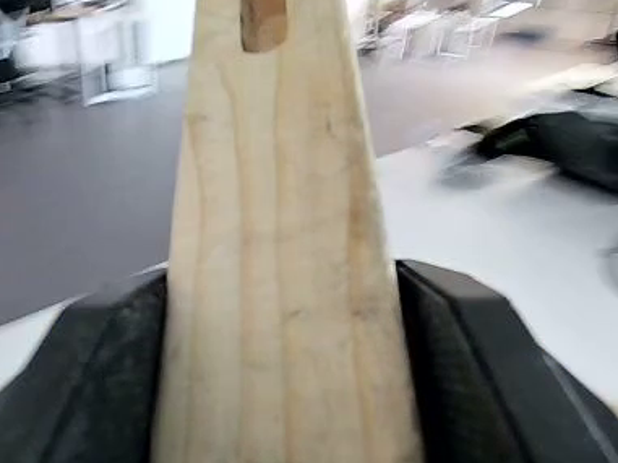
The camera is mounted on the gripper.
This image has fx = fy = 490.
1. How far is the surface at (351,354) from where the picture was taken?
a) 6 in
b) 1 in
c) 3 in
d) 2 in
c
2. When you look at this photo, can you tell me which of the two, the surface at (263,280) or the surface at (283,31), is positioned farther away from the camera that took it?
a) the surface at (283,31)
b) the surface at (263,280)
a
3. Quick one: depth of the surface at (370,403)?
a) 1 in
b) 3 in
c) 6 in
b
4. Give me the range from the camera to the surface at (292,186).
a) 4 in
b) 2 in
a
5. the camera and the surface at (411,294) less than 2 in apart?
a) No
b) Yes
a
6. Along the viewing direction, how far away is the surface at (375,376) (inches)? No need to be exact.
3 in
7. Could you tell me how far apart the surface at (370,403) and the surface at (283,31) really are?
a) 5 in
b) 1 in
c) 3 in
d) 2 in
c
